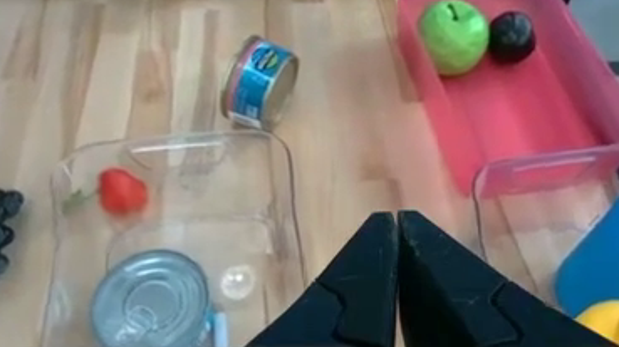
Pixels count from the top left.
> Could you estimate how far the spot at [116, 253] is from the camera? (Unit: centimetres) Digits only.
47.9
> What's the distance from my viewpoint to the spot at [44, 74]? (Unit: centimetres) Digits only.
59.3
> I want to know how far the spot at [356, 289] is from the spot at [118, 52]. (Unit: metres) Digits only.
0.602
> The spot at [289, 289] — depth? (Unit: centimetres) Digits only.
46.5
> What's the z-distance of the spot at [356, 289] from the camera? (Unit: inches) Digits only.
2.9
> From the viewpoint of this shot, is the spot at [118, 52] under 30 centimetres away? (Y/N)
N.
